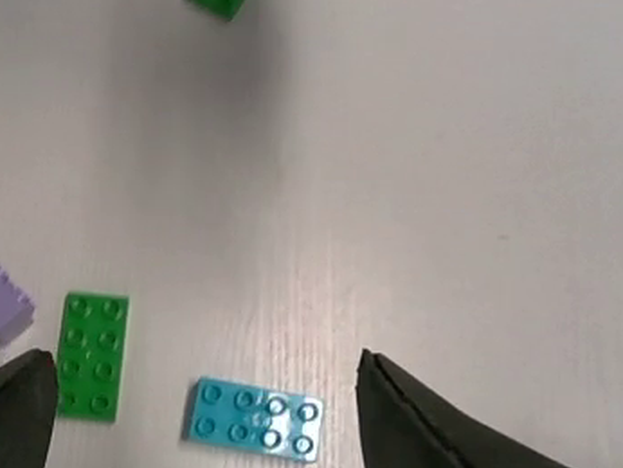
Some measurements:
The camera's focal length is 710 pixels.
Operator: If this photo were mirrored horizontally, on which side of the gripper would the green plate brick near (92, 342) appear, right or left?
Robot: right
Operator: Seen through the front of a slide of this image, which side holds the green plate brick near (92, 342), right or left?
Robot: left
